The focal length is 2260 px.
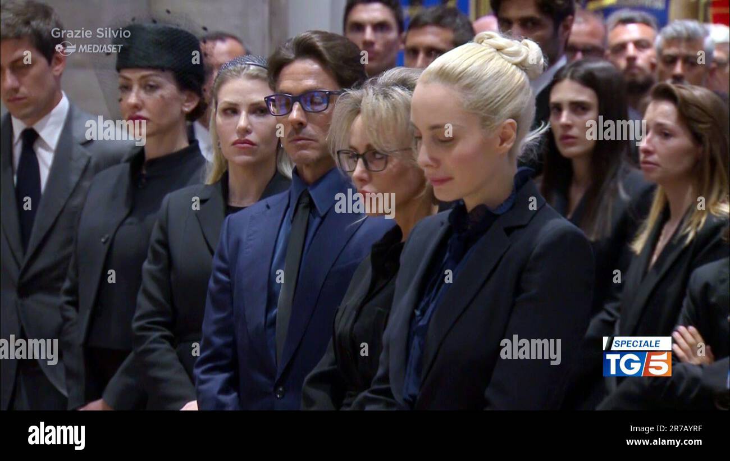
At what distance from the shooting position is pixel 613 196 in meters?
6.28

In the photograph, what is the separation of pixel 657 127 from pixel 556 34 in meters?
0.40

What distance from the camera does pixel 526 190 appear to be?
182 inches

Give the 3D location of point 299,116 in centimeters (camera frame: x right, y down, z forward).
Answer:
(-16, -28, 550)

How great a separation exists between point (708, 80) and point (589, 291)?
280 centimetres

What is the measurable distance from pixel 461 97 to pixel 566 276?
46 cm

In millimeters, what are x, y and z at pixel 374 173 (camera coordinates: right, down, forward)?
(22, -127, 5055)

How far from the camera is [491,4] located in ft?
21.5

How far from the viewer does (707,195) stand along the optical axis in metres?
6.16

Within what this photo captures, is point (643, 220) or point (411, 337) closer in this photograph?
point (411, 337)

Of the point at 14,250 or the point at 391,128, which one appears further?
the point at 14,250

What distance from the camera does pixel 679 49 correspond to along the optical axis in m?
7.19

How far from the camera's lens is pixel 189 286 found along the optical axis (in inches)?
235

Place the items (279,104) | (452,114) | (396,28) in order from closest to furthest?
(452,114) < (279,104) < (396,28)

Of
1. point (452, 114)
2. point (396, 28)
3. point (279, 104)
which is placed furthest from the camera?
point (396, 28)

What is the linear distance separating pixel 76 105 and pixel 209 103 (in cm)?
88

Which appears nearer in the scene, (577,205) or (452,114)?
(452,114)

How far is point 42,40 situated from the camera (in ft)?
22.4

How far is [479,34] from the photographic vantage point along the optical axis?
471 centimetres

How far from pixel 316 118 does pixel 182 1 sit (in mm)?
1091

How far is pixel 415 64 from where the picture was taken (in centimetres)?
646

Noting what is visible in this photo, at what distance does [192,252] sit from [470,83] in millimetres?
1681

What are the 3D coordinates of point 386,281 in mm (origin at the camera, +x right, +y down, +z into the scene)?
(47, 111, 4945)
